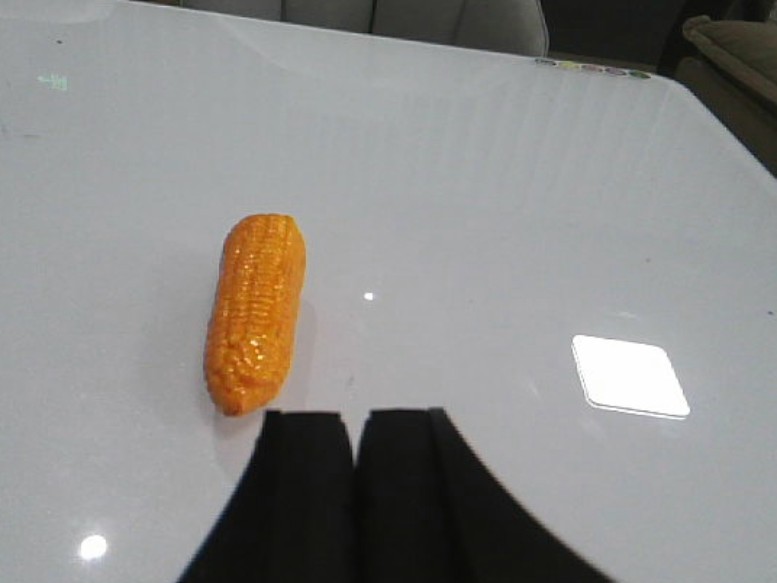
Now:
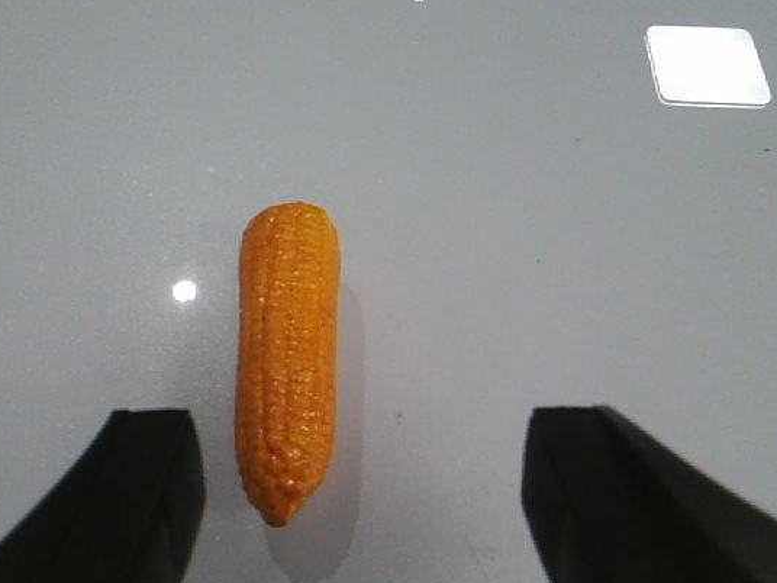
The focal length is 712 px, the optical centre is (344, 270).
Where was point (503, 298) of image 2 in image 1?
[432, 314]
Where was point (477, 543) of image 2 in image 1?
hidden
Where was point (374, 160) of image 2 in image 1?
[333, 226]
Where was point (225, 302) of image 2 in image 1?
[198, 293]
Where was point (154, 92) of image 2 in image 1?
[158, 170]
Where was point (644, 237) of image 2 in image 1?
[546, 291]
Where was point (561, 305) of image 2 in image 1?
[480, 323]
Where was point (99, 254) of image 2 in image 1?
[95, 254]
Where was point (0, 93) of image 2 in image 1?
[31, 157]
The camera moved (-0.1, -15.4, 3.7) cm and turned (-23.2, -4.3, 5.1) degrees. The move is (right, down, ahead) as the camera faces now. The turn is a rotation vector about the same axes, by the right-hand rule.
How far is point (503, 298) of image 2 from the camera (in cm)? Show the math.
Same point in image 1: (432, 314)
Lens distortion: small
Corrected for the turn = (432, 314) rotated by (23.2, 4.3, -5.1) degrees = (485, 3)
Shift in y = 3 - 298 = -295 px
Pixels from centre = 3 - 270 = -267 px
Depth = (focal length · move down - pixels from centre · move ahead) / shift = (712 · (-15.4) - (-267) · 3.7) / (-295) = (-10964.8 - (-987.9)) / (-295) = -9976.9 / (-295) = 33.8 cm
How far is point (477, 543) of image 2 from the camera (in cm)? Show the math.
Same point in image 1: hidden, so can't triangulate
Estimated depth ≈ 27.8 cm
